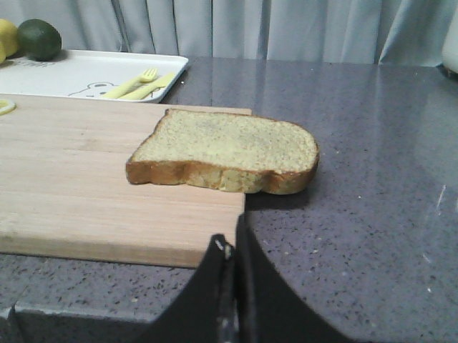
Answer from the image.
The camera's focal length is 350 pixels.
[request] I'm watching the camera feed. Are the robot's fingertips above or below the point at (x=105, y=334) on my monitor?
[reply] Above.
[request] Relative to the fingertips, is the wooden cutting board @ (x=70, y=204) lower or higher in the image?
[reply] Higher.
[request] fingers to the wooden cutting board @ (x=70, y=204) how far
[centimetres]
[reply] About 16.1 cm.
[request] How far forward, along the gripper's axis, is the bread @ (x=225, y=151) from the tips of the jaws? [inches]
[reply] About 6.5 in.
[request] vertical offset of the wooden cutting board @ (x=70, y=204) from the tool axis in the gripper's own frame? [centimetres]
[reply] Down by 3.8 cm.
